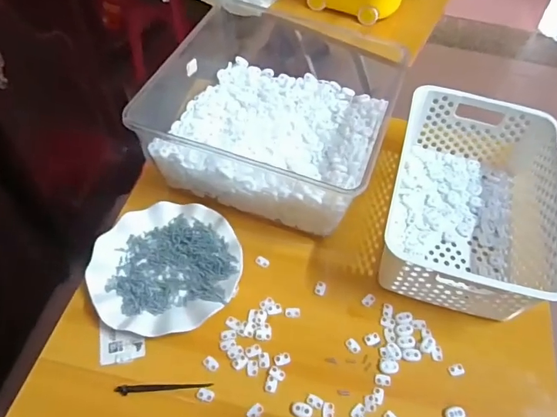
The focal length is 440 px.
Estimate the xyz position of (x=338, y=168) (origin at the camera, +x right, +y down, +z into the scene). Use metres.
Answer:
(0.085, -0.056, 0.614)

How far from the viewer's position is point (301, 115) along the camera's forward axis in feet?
2.247

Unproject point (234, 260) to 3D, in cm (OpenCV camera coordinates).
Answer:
(-5.6, 6.7, 55.7)

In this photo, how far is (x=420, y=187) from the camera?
64.3 cm

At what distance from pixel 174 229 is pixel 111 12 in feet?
4.493

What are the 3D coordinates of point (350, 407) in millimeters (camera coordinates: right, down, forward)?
(81, 223, 473)

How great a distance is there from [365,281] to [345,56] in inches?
40.08

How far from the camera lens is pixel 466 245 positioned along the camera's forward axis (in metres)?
0.601

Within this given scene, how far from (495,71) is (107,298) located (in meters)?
1.841

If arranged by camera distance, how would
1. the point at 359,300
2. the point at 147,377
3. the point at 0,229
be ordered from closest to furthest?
1. the point at 147,377
2. the point at 359,300
3. the point at 0,229

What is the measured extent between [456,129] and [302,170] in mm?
261

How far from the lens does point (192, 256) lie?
56.7 cm

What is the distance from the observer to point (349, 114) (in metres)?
0.685

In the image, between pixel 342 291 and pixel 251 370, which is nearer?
pixel 251 370

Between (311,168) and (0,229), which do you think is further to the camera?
(0,229)

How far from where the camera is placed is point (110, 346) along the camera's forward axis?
0.509m

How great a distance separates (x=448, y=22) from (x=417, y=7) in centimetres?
80.3

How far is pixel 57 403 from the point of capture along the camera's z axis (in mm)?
463

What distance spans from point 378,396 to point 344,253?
0.192 meters

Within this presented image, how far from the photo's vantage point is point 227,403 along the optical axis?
476 mm

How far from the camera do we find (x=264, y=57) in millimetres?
1123

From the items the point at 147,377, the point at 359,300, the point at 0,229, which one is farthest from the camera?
the point at 0,229

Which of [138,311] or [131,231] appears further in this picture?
[131,231]
